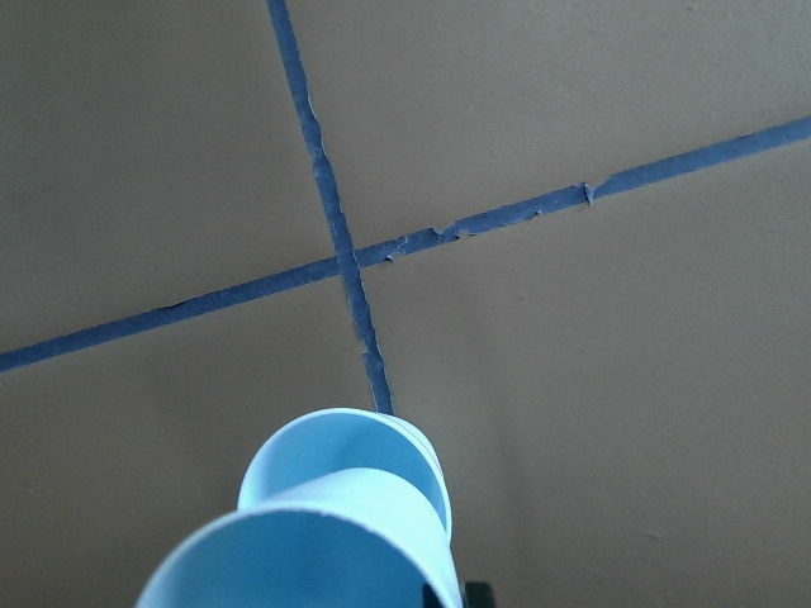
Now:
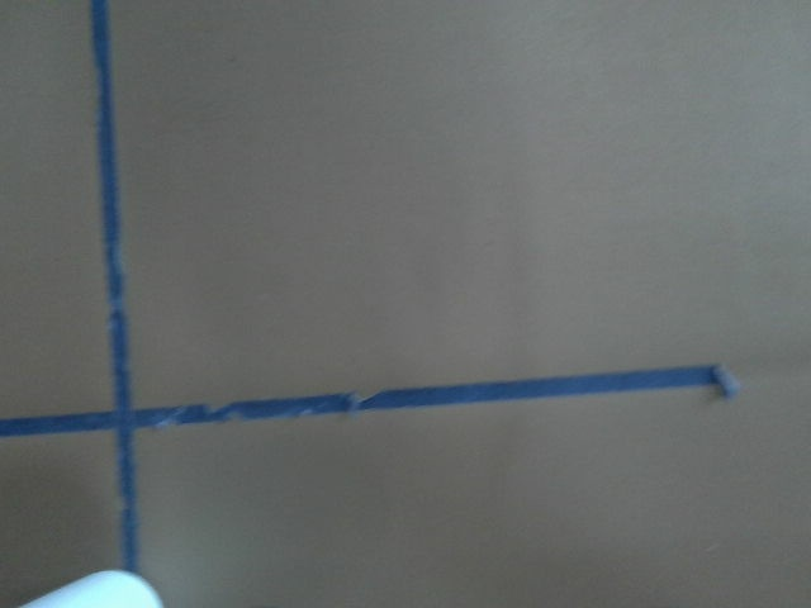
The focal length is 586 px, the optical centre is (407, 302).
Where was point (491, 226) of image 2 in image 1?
out of view
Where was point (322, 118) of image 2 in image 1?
out of view
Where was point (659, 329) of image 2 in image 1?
out of view
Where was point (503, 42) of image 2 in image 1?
out of view
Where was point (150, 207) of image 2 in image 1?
out of view
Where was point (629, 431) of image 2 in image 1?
out of view
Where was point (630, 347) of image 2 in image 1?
out of view
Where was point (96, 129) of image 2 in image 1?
out of view
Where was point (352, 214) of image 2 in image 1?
out of view
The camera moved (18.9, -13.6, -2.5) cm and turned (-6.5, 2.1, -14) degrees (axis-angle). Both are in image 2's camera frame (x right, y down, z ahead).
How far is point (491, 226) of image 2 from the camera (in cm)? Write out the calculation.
Match in image 1: out of view, so can't triangulate
Depth ≈ 30.3 cm
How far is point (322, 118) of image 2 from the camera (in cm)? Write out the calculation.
Match in image 1: out of view, so can't triangulate
Depth ≈ 30.9 cm
